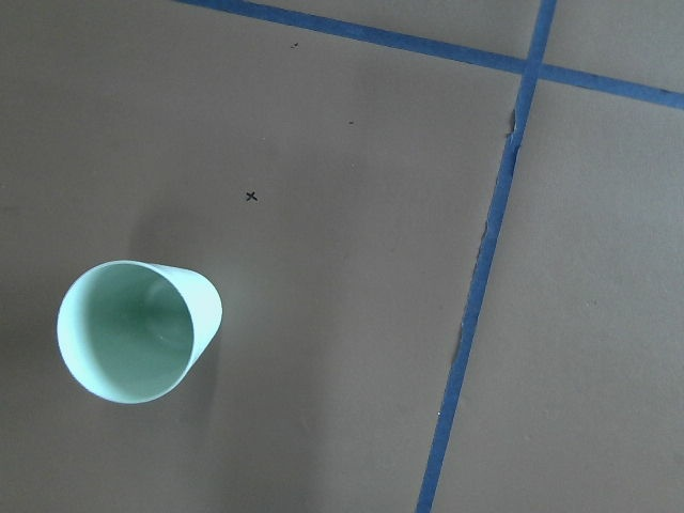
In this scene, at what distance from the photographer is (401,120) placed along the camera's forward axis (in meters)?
0.331

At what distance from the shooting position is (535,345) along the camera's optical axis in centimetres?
33.3

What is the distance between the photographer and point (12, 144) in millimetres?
344

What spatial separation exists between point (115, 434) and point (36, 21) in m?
0.293

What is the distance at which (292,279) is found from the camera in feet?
1.112

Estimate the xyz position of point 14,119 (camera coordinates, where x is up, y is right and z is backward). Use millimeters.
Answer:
(95, -229, -343)

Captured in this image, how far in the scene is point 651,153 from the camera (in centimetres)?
32.4

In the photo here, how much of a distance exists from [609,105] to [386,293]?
7.56 inches

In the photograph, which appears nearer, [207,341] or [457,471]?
[207,341]

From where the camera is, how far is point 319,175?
33.5 centimetres

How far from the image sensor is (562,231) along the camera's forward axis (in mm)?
329

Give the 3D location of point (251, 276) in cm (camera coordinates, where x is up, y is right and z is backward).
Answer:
(-1.5, -6.3, -34.0)

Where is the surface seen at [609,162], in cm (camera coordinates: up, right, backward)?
(6.1, 17.6, -32.6)

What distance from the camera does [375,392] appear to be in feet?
1.115

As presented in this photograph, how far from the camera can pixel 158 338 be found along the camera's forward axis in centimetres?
33.8

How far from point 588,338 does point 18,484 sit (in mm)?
414

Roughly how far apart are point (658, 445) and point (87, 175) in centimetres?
43.2

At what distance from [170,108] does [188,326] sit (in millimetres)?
150

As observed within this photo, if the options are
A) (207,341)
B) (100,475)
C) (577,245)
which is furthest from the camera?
(100,475)

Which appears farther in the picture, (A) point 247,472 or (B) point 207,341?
(A) point 247,472

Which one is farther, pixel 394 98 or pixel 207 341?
pixel 394 98

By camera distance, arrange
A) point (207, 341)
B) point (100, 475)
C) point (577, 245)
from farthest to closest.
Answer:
point (100, 475) > point (577, 245) > point (207, 341)

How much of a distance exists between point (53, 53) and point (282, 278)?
0.726ft
